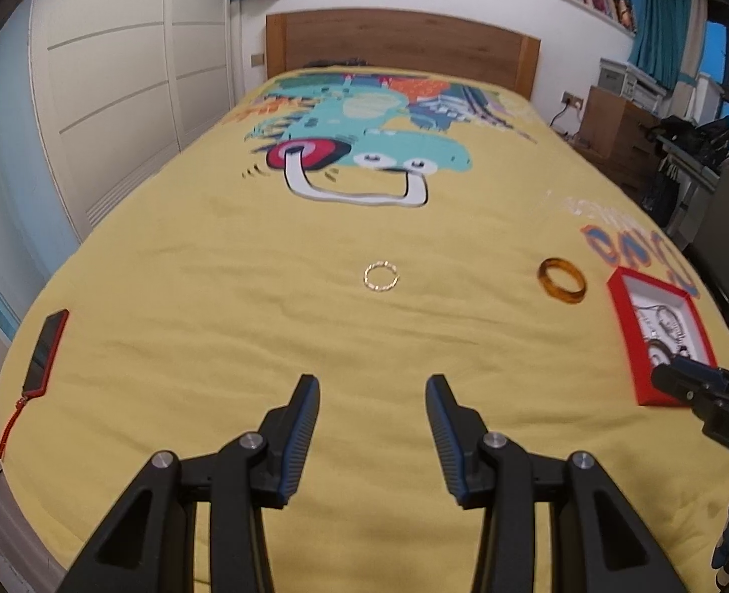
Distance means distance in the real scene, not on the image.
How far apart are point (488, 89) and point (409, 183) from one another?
1166 mm

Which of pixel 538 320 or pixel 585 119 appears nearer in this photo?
pixel 538 320

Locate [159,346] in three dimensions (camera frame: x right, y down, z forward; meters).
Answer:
(-0.227, 0.054, 0.284)

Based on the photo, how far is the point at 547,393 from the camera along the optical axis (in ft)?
0.826

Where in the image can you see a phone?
[45, 352]

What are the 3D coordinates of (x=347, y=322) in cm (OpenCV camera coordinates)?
(-1.7, 2.6, 31.1)

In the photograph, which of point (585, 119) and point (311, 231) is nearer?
point (311, 231)

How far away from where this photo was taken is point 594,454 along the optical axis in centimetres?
20.1

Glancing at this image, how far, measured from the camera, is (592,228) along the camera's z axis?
458 mm

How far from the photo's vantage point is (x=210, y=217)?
1.478ft

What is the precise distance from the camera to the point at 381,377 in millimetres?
272

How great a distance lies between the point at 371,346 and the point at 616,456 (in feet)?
0.917

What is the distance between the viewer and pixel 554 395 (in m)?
0.249

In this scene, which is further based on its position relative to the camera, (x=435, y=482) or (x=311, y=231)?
(x=311, y=231)

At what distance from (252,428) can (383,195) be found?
15.14 inches

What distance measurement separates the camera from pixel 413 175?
0.524 m

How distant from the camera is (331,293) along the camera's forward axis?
1.096ft

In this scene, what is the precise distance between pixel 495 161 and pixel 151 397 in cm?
78.3
